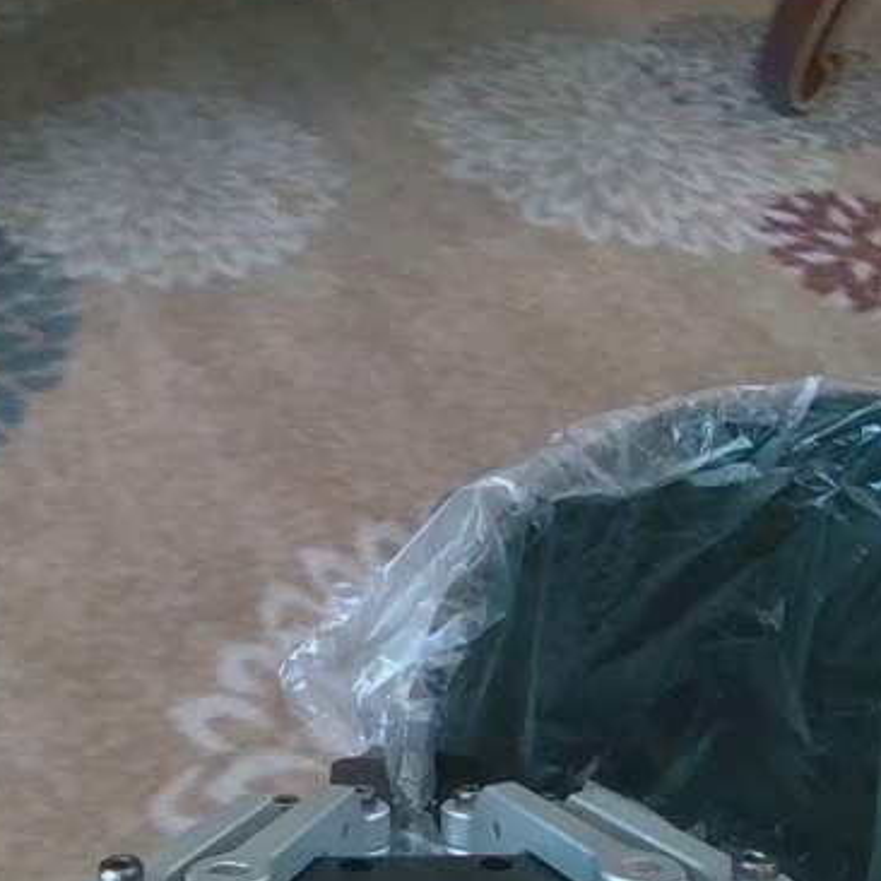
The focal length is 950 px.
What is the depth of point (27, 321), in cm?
74.9
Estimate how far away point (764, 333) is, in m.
0.817
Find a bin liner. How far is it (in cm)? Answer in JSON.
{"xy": [809, 615], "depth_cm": 23.5}
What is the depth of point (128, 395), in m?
0.707
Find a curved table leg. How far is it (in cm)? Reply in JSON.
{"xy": [797, 63], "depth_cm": 101.6}
